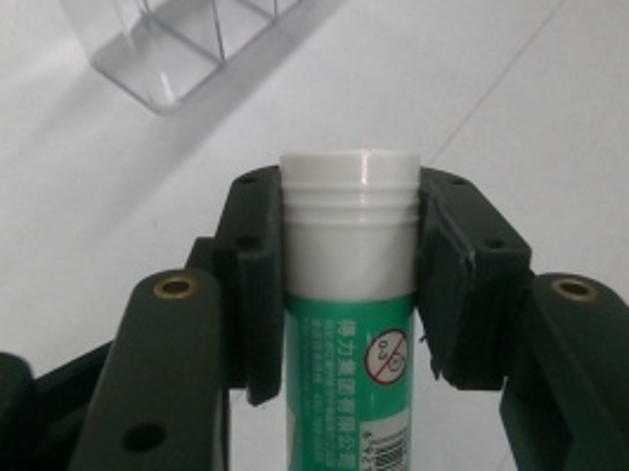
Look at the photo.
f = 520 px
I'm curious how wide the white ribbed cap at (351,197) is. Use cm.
About 2.2 centimeters.
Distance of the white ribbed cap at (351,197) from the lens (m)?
Estimated at 0.082 meters.
